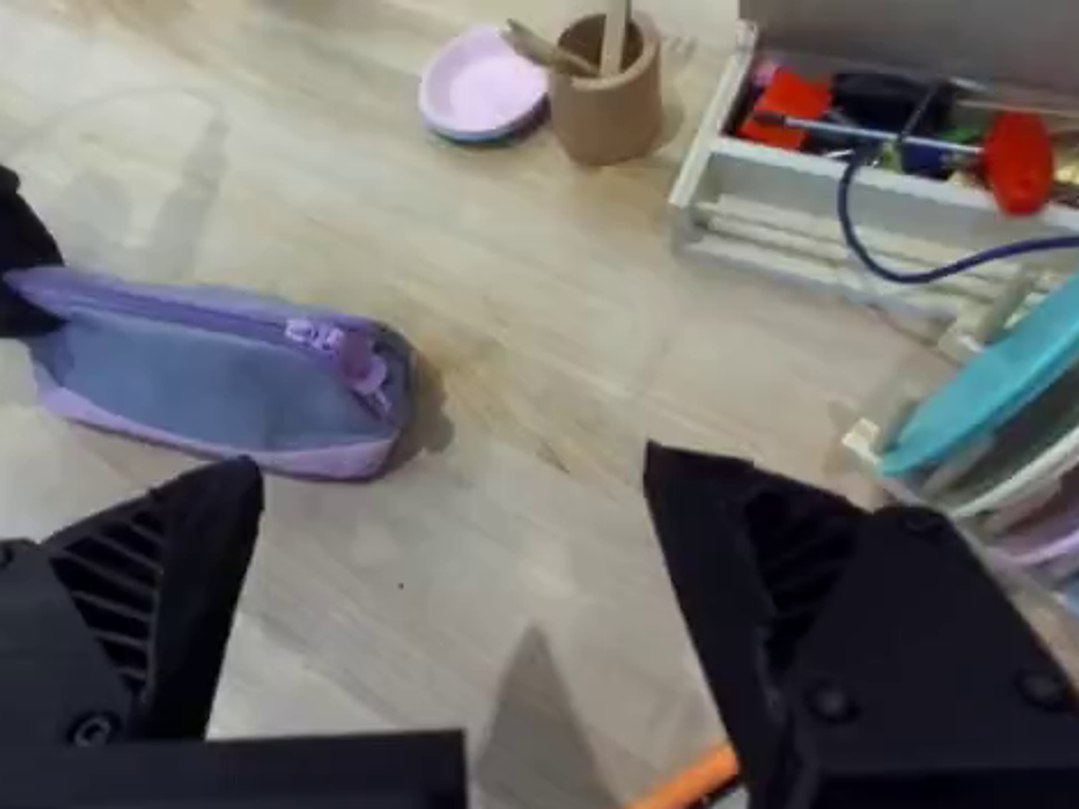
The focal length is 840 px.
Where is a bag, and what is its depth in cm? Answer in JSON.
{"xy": [213, 369], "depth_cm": 37.4}
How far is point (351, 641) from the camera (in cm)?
39.0
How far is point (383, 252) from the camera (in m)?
0.476
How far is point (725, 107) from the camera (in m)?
0.412
